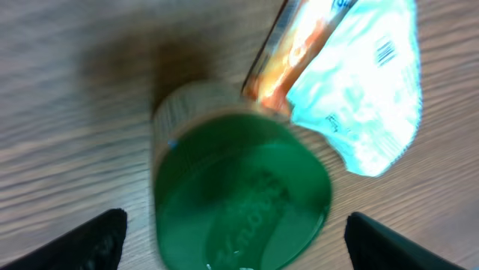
[request] how far from the orange packet seen at x=308, y=19 are the gripper tips right now
Roughly is fine. Reply in plain English.
[reply] Around 0.10m to the orange packet seen at x=308, y=19.
